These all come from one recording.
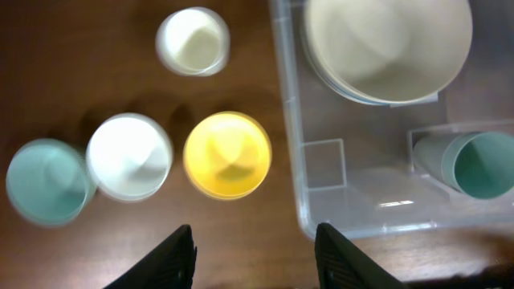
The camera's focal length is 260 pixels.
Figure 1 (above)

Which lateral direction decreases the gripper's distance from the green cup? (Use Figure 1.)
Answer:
right
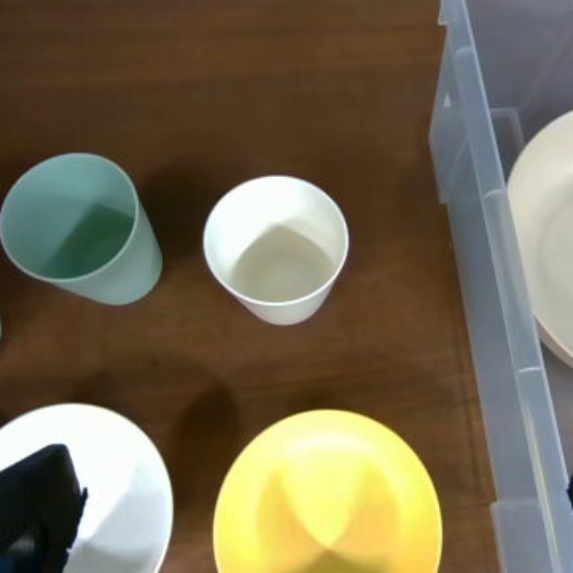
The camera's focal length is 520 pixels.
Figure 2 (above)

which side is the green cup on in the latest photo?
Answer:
left
